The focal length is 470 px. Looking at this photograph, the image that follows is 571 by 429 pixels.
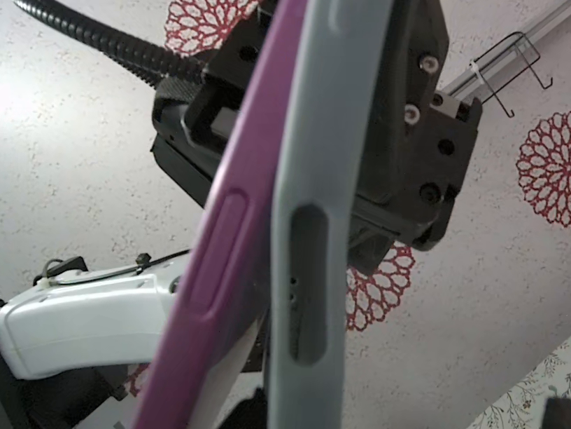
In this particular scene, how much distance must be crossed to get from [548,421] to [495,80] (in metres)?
0.653

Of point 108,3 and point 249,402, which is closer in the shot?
point 249,402

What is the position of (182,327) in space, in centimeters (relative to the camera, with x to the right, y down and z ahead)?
(-1.4, 1.5, 7.9)

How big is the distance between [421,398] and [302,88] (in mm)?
742

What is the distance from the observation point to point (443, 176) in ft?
0.554

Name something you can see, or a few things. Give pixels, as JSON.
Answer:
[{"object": "pale grey-blue soft case", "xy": [322, 96]}]

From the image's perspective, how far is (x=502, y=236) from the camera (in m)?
0.679

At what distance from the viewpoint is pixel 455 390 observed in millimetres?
710

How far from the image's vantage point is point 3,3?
75.8 cm

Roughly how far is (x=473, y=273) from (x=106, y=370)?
0.488 metres

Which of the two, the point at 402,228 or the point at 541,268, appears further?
the point at 541,268

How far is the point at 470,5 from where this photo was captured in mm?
652

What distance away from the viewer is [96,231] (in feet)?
2.518

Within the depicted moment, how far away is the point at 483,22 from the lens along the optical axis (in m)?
0.650

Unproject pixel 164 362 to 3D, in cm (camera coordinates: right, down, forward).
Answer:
(-1.6, 2.0, 8.0)

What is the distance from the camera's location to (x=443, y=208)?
6.72 inches

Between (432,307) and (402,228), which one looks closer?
(402,228)

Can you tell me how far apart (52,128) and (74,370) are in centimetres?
42.3
